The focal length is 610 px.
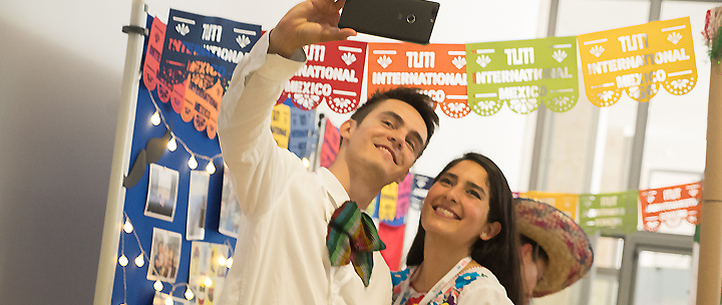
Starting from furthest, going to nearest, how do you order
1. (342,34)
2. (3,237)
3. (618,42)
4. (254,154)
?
(618,42) → (3,237) → (254,154) → (342,34)

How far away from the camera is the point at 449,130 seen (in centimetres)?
517

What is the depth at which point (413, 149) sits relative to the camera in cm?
182

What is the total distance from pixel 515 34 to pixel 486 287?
4.52m

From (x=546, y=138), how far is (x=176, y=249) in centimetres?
547

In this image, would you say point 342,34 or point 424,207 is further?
point 424,207

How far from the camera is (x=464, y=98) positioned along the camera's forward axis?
2.35m

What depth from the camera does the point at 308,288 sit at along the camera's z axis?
1438 millimetres

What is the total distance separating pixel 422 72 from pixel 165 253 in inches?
44.5

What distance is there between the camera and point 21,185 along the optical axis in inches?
70.5

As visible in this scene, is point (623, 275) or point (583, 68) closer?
point (583, 68)

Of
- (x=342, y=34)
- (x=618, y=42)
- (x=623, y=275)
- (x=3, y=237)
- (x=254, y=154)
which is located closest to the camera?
(x=342, y=34)

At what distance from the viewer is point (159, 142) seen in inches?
75.8

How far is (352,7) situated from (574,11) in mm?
6064

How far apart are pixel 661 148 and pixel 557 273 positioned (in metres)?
4.32

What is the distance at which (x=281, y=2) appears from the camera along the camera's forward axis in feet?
10.2

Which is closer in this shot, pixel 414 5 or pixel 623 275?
pixel 414 5

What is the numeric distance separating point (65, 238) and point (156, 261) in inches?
12.4

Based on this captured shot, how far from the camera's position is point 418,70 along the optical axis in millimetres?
2348

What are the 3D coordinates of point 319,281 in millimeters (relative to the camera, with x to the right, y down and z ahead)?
(-100, 311, 1481)

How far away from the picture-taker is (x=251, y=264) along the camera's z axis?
1.40m

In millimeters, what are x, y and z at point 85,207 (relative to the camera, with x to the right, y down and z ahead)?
(-936, 186, 2090)

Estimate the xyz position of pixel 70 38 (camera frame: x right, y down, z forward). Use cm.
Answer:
(-91, -36, 192)
